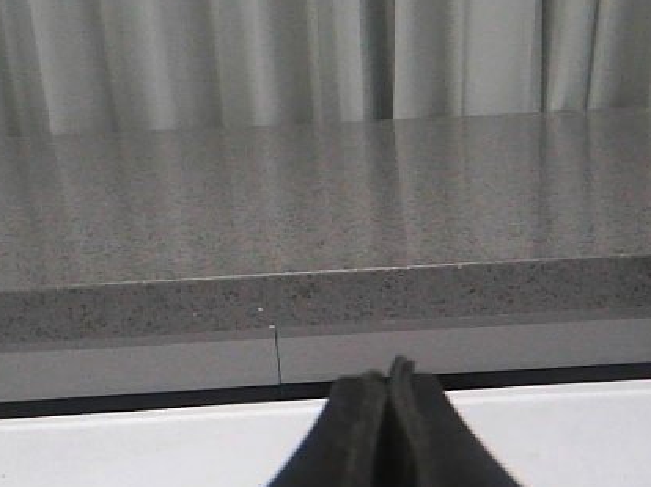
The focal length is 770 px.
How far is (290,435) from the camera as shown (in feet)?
1.67

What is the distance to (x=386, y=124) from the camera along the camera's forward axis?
109.4 cm

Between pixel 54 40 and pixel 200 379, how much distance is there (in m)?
0.72

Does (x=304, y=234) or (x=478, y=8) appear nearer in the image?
(x=304, y=234)

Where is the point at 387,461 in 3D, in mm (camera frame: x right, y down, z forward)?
(9, 31, 108)

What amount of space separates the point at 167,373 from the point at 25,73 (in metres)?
0.75

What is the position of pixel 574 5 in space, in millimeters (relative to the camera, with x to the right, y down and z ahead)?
(347, -332, 1059)

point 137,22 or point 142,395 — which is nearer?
point 142,395

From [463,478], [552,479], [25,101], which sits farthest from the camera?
[25,101]

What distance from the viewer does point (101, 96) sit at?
115.5cm

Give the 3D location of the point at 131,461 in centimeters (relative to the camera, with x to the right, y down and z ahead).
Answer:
(-12.2, 13.7, 49.8)

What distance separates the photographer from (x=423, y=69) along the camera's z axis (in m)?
1.12

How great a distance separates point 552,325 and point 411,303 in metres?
0.10

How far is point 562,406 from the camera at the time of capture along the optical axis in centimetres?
51.3

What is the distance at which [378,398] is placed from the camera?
0.11 m

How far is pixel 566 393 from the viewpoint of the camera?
0.53 metres

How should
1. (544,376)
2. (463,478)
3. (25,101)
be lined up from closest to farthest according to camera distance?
(463,478), (544,376), (25,101)

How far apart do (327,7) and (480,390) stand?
713 mm

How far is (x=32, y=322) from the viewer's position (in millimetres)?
536

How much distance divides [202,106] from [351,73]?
0.23 metres

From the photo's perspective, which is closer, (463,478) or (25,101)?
(463,478)

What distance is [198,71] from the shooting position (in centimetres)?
114.0

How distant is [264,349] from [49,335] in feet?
0.47
